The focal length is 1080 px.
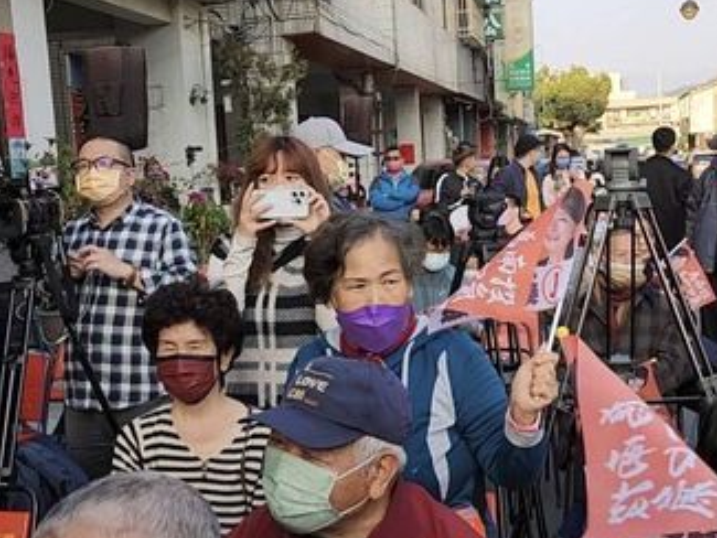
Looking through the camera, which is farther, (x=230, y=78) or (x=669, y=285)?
(x=230, y=78)

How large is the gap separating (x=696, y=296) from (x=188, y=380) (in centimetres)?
211

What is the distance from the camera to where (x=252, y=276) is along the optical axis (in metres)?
3.60

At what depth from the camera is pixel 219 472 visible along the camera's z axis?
2.97 m

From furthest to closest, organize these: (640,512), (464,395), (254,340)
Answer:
(254,340) > (464,395) > (640,512)

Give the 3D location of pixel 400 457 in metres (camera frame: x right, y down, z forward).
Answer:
(0.08, 0.37, 2.09)

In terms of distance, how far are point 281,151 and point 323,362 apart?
166 cm

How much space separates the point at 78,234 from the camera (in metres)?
4.09

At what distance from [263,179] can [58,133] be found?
8958mm

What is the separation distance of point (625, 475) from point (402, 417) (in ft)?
1.49

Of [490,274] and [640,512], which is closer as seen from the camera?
[640,512]

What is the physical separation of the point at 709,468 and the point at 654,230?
1.15 m

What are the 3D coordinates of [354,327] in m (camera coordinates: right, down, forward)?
(-0.01, 0.15, 2.70)

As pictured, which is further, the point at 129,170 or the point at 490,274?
the point at 129,170

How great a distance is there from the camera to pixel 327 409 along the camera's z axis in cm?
205

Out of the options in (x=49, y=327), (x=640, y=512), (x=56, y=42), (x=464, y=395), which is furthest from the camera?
(x=56, y=42)

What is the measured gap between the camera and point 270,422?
81.9 inches

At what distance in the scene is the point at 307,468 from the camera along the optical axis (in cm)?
203

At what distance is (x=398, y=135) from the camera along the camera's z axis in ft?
92.3

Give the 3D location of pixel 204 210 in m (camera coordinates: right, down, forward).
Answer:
(-1.56, -0.59, 10.98)

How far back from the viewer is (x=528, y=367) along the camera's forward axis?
2.19 metres

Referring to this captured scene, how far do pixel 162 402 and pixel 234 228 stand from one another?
66 cm

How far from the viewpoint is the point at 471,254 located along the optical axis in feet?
18.9
